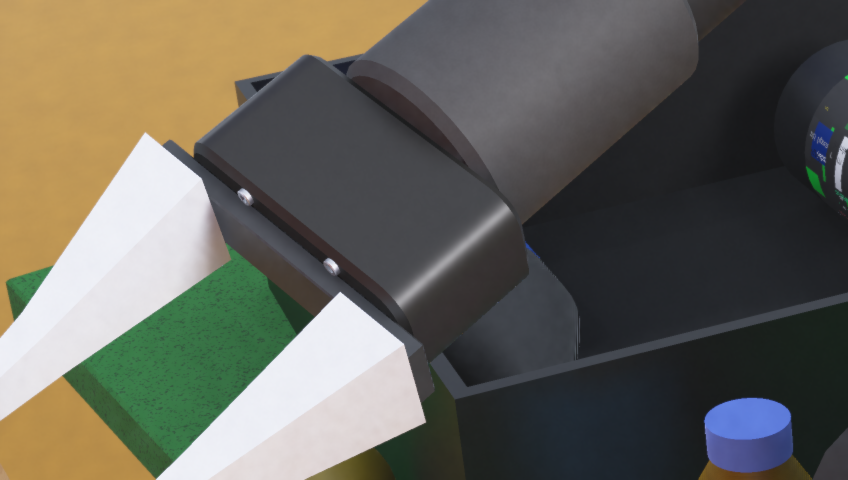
<question>Which is at less depth: the point at (596, 330) or the point at (232, 437)? Answer in a sentence.</question>
<answer>Weighing the point at (596, 330) against the point at (232, 437) for camera distance, the nearer is the point at (232, 437).</answer>
<question>Determine whether the point at (611, 348) or the point at (99, 256) is closer to the camera. Answer in a sentence.</question>
<answer>The nearer to the camera, of the point at (611, 348) and the point at (99, 256), is the point at (99, 256).</answer>
<question>How much distance separates the camera from the point at (780, 325), in centimetres? Round it. Answer in a sentence.</question>
<answer>The point at (780, 325) has a depth from the camera of 95 cm.</answer>
<question>Depth to the point at (116, 194), please. I need it in centimetres. Round it. Answer in a sentence.</question>
<answer>The z-distance from the camera to the point at (116, 194) is 64 cm.</answer>
<question>the depth at the point at (6, 20), in centimetres? Round it. Answer in a sentence.</question>
<answer>The distance between the lens and the point at (6, 20) is 460 cm.</answer>
